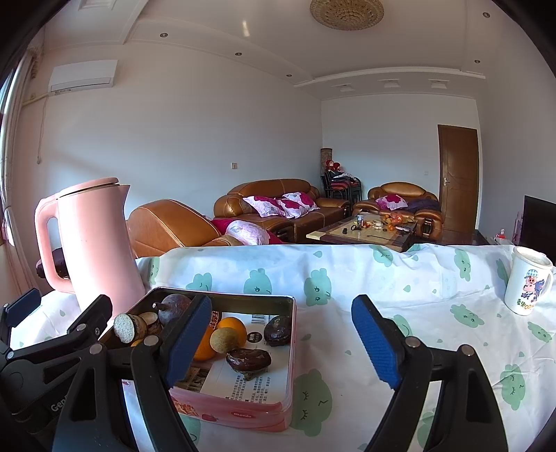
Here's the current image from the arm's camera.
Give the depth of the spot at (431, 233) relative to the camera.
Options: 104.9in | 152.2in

104.9in

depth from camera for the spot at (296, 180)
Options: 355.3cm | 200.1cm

355.3cm

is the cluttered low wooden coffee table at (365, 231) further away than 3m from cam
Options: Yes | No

No

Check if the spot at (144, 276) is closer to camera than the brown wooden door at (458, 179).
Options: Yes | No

Yes

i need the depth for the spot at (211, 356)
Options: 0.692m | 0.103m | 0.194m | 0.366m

0.194m

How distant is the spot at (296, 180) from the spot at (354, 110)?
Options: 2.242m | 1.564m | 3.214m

2.242m

